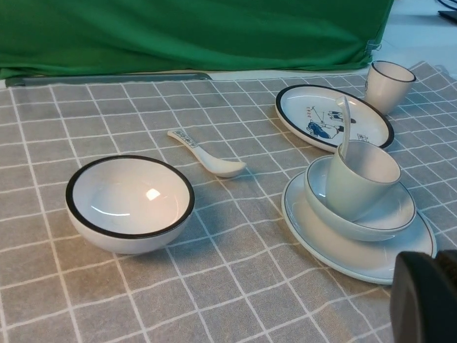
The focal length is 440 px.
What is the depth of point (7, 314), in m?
0.35
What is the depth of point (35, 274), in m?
0.38
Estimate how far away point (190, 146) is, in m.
0.56
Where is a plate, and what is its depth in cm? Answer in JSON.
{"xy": [307, 109], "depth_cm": 72.5}
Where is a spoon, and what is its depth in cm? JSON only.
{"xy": [224, 168], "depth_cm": 53.4}
